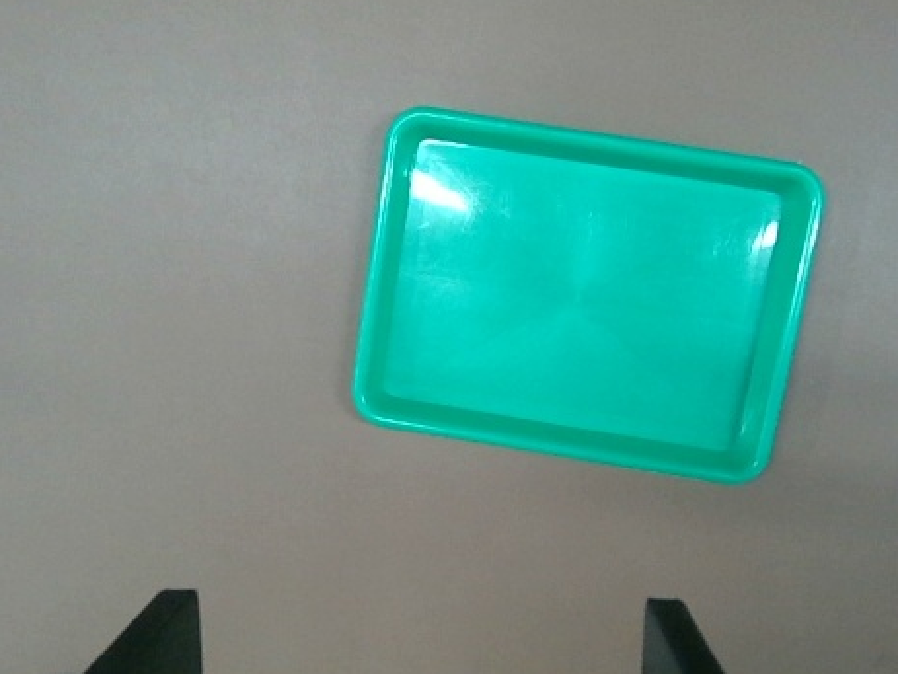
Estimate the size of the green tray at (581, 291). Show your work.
Real size ≈ 34.0 cm
Edges: (371, 259), (800, 330)
Apparent size = sqrt((800 - 371)^2 + (330 - 259)^2) = 435 px
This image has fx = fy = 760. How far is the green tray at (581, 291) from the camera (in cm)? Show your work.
Depth = focal length * real size / apparent size = 760 * 34.0 / 435 = 59.4 cm
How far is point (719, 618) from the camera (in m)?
0.645
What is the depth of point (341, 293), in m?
0.626
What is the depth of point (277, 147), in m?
0.613
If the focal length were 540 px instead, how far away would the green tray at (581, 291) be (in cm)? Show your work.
Depth = focal length * real size / apparent size = 540 * 34.0 / 435 = 42.2 cm
